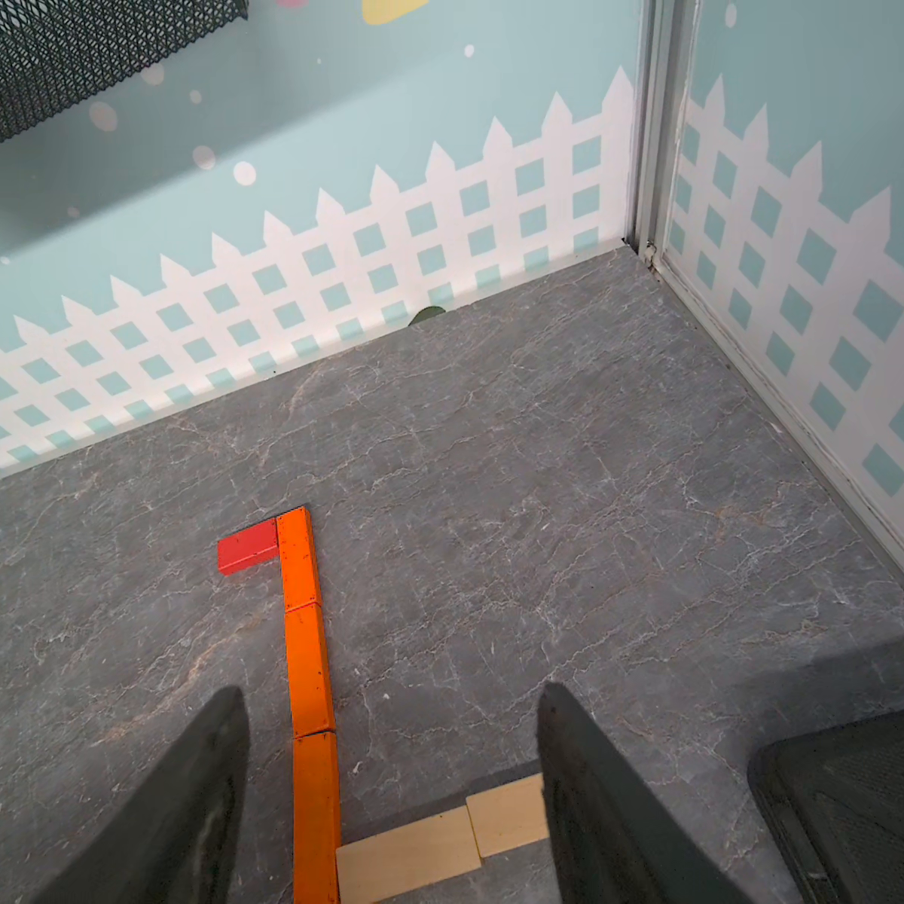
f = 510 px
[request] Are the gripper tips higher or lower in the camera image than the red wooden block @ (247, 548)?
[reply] lower
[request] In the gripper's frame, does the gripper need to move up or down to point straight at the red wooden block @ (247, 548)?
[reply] down
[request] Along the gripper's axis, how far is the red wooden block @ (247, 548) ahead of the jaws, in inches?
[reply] about 12.7 in
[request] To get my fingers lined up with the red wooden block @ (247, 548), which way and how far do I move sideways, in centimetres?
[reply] 14.1 cm left
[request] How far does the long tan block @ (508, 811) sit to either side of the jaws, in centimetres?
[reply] 7.0 cm right
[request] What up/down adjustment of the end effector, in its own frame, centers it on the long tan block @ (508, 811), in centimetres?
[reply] 24.7 cm down
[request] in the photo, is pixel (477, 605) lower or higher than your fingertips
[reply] higher
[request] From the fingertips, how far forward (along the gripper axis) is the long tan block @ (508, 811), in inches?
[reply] about 4.8 in
